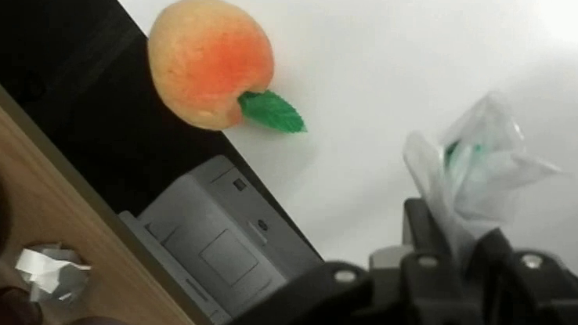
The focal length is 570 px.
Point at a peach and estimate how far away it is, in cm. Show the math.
Position in the image: (210, 46)
Opposite edges: (168, 106), (244, 12)
Span in the image = √((244 − 168)² + (106 − 12)²) = 121 px
Actual span ≈ 8.0 cm
Depth = focal length × actual span ÷ span in the image = 570 × 8.0 ÷ 121 = 37.7 cm
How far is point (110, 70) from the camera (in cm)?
117.1
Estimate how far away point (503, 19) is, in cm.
35.9
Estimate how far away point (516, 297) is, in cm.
12.0
